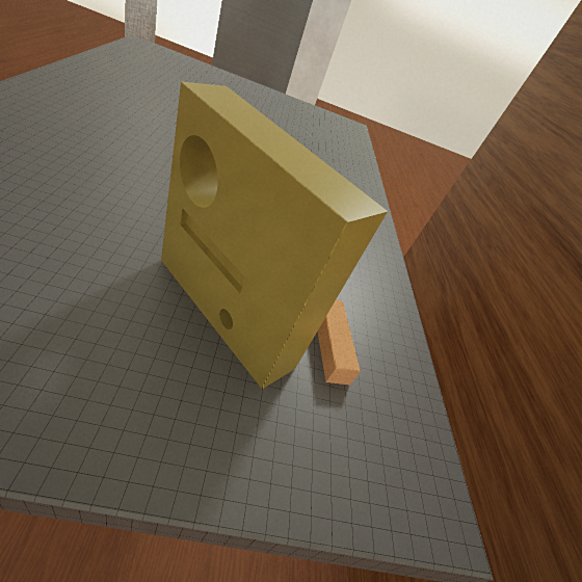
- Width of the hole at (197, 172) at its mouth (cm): 4.9 cm
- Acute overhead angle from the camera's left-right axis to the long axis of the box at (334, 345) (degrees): 85 deg
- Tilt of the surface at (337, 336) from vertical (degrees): 90 deg
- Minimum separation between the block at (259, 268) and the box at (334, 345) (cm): 2.6 cm
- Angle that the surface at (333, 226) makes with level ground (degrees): 90 deg
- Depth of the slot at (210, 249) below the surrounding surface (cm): 0.6 cm
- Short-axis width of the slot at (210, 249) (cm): 1.6 cm
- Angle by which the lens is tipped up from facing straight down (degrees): 50 deg
